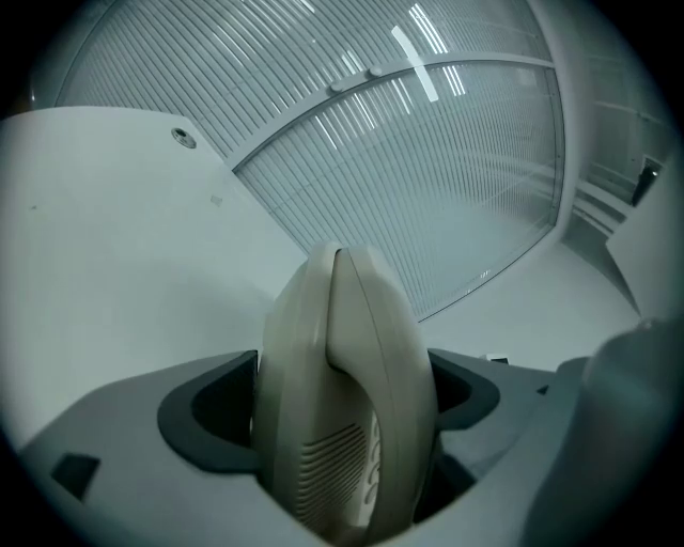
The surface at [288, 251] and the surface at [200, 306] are 11.7 inches apart.
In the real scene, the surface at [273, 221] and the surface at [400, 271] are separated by 20.6 inches, point to point.
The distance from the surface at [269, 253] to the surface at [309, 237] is 7.7 inches.
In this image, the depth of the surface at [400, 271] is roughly 26.2 inches.
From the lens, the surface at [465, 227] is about 22.6 inches away.
